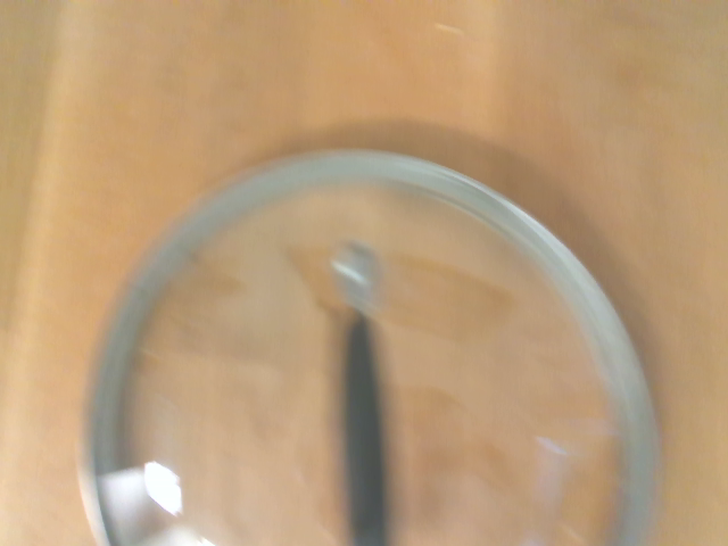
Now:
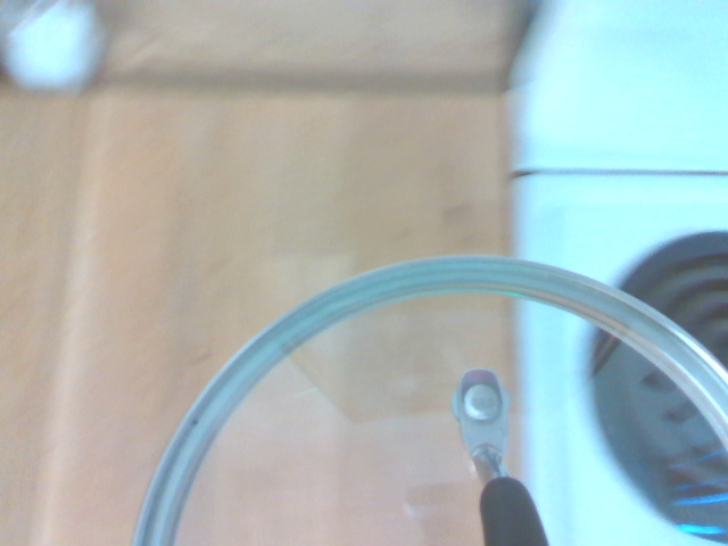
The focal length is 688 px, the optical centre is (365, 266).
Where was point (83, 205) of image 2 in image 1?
out of view
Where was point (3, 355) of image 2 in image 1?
out of view
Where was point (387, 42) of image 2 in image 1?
out of view
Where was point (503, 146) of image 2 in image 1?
out of view
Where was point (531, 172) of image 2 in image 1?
out of view
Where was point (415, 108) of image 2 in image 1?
out of view
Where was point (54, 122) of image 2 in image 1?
out of view
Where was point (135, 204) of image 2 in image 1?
out of view
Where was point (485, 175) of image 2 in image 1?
out of view
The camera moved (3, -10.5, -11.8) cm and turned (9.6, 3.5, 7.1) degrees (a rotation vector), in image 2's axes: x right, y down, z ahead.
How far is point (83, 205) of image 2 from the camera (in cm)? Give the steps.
Match in image 1: out of view, so can't triangulate
Depth ≈ 43.1 cm
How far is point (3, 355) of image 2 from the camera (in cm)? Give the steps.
Match in image 1: out of view, so can't triangulate
Depth ≈ 40.2 cm
